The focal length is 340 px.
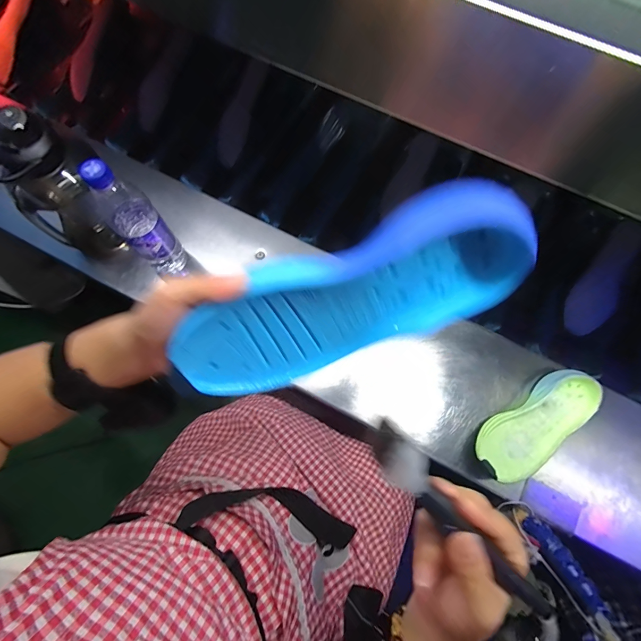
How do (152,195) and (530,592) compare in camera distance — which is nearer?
(530,592)

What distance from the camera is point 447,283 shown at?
0.782ft

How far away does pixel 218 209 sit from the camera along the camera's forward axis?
65.1 centimetres

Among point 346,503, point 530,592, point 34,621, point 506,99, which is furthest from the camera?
point 506,99

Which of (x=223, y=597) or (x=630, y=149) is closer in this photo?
(x=223, y=597)

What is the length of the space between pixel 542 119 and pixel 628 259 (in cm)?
29.1

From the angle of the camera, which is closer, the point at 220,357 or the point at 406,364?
the point at 220,357

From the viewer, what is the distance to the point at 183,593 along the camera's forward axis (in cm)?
25.9

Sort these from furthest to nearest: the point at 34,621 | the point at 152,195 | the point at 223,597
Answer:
the point at 152,195, the point at 223,597, the point at 34,621

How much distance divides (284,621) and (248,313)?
0.326m

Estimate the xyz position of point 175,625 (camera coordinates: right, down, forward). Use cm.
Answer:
(-10.1, 21.3, 23.6)

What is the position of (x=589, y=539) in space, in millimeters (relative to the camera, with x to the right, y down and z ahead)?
(398, 324, 499)

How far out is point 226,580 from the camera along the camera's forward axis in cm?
30.7

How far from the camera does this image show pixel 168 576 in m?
0.264

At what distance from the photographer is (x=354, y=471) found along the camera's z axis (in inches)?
21.86

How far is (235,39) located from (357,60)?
0.180 metres

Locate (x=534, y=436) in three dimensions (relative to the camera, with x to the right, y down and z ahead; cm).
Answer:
(33.1, 17.9, 52.1)

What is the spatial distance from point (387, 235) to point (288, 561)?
37.1 centimetres

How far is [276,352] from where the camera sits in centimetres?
26.4

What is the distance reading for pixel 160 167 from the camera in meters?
0.721

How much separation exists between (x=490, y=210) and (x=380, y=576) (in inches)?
20.09

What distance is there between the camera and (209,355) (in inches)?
9.69

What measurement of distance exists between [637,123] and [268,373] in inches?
25.60
